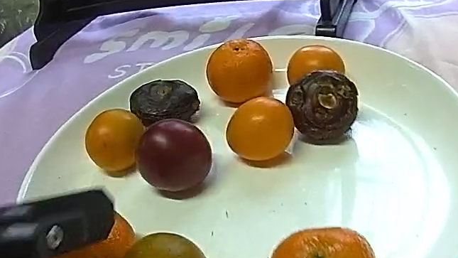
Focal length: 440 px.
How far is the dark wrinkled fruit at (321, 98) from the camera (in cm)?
25.8
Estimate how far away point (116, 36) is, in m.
0.453
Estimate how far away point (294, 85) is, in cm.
25.0
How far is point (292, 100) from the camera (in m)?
0.248
